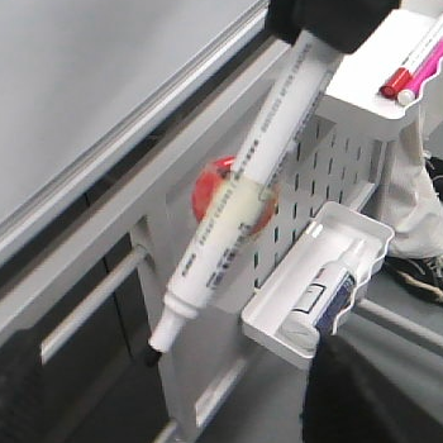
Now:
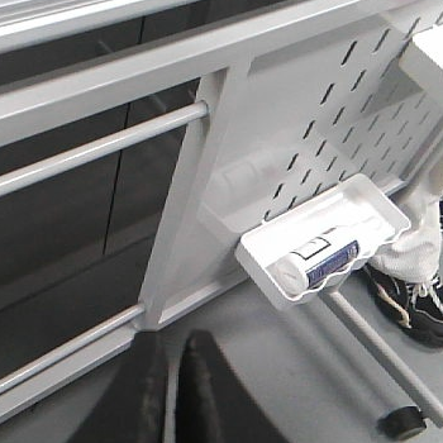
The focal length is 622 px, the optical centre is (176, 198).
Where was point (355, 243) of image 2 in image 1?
[348, 275]
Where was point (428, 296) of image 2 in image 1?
out of view
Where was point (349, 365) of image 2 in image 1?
[406, 362]
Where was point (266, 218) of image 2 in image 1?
[257, 285]
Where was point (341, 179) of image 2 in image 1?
[312, 215]
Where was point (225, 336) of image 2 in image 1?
[278, 384]
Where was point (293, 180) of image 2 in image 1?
[265, 244]
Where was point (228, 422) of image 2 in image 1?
on the gripper
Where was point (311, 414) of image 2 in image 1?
hidden
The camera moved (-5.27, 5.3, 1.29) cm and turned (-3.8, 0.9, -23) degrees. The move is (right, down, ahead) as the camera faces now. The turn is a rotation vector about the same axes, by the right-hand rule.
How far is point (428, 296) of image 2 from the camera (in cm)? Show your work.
Match in image 1: out of view, so can't triangulate
Depth by eye ≈ 119.6 cm
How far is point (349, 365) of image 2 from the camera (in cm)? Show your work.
Match in image 1: (406, 362)
Lens distortion: small
With the camera's turn undone = (406, 362) rotated by (3.8, -0.9, 23) degrees = (319, 392)
Shift in x = 319 - 349 = -30 px
Pixels from centre = 319 - 176 = 143 px
Depth = (focal length * move right - pixels from centre * move ahead) / shift = (622 * (-5.27) - 143 * 1.29) / (-30) = (-3277.94 - 184.47) / (-30) = -3462.41 / (-30) = 115.4 cm
